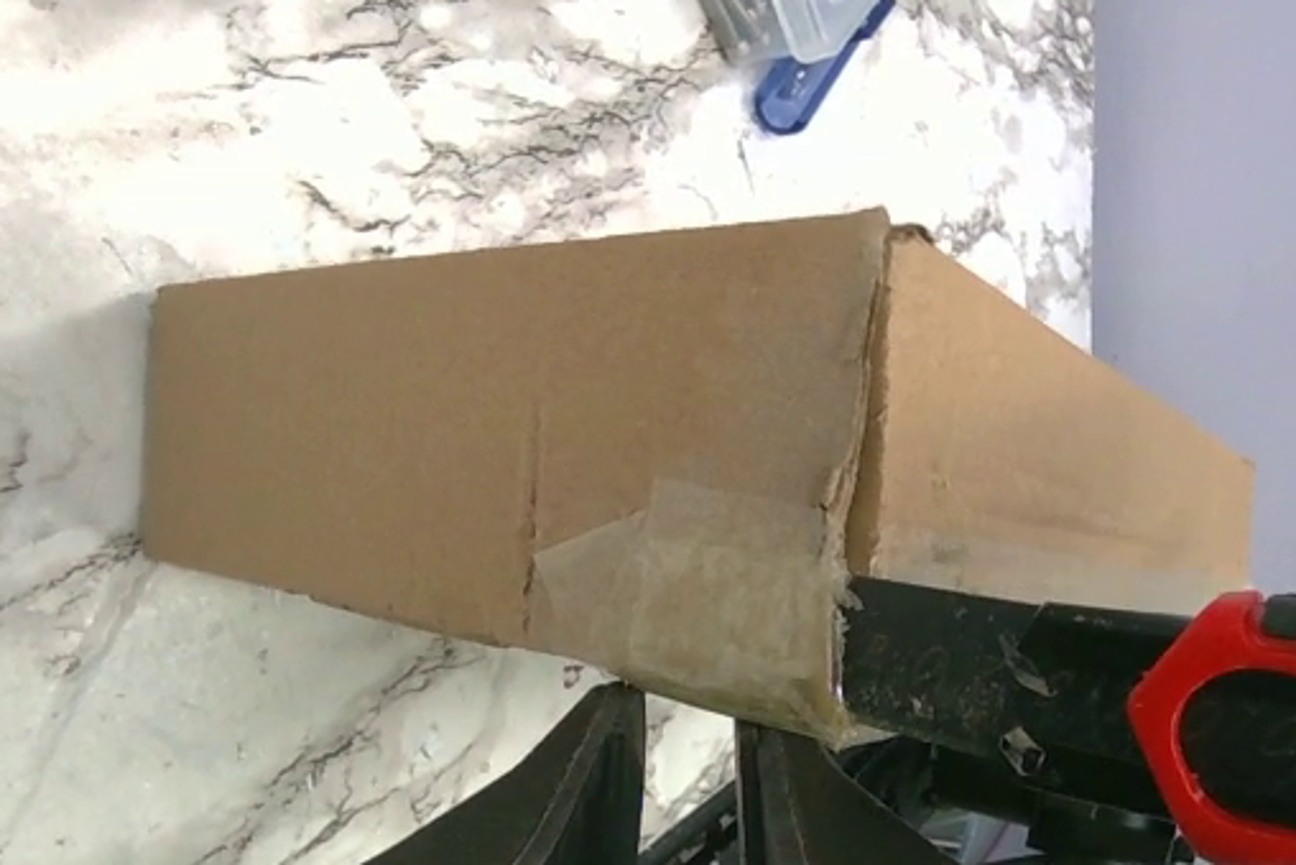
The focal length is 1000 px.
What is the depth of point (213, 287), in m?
0.207
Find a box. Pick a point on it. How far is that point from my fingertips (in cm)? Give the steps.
Where the fingertips would meet: pixel (690, 708), depth ≈ 14.9 cm
Box: pixel (628, 455), depth ≈ 14.2 cm
Forward = object depth − fingertip depth = 14.2 − 14.9 = -0.7 cm
Right of the fingertips ≈ -0.8 cm
Down from the fingertips ≈ -3.7 cm
Distance = √(forward² + right² + down²) = √((-0.7)² + (-0.8)² + (-3.7)²) = 3.8 cm
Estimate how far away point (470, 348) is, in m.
0.161
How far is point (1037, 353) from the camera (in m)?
0.164
